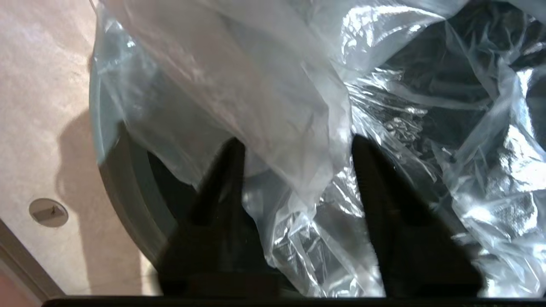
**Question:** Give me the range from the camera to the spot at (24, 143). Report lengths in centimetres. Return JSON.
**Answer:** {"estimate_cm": 43.0}

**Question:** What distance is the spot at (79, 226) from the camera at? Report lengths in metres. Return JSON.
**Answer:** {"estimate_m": 0.497}

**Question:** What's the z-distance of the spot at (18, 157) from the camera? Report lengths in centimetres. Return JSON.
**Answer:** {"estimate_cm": 43.8}

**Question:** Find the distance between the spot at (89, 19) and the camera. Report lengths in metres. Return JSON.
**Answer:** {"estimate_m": 0.370}

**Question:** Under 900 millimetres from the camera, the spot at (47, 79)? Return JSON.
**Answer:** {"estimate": true}

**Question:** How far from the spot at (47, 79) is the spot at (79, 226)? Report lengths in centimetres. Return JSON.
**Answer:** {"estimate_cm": 25.8}

